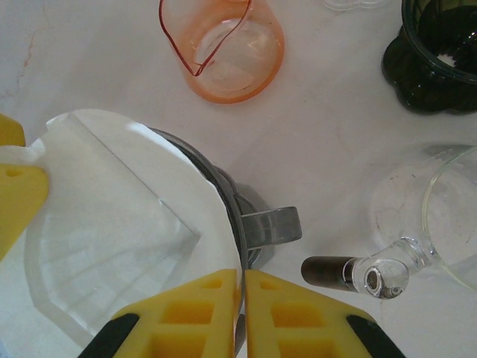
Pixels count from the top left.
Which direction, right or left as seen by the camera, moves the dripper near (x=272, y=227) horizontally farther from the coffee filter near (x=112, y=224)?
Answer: right
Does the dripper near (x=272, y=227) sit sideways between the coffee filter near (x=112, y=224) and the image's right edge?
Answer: yes
